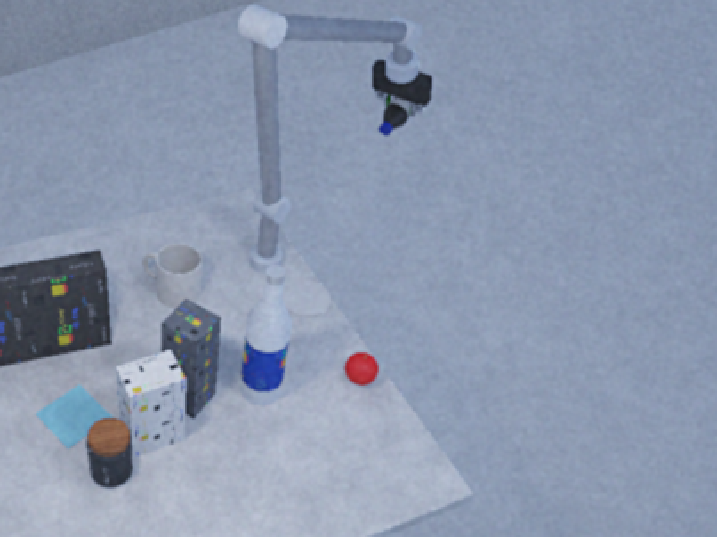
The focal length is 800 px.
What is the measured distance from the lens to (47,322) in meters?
1.355

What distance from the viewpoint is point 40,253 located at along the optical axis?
160.7 cm

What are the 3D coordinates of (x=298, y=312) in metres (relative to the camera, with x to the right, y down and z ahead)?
(-0.124, 0.089, 1.608)

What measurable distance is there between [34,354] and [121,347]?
0.535ft

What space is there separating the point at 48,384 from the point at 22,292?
19.4 centimetres

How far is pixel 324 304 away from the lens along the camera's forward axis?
5.364 ft

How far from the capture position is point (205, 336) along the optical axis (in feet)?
4.148

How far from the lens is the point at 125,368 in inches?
48.14

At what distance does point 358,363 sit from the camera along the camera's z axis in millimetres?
1472

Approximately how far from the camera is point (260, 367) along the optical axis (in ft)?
4.447

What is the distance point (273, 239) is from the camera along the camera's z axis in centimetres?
162.8

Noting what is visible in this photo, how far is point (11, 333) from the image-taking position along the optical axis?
1.336 m

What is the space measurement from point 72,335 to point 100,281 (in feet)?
0.453

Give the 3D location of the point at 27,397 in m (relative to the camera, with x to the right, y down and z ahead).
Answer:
(-0.587, 0.234, 1.346)

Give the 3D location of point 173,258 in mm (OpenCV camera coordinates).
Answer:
(-375, -18, 1583)

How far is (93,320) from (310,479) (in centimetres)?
47.8
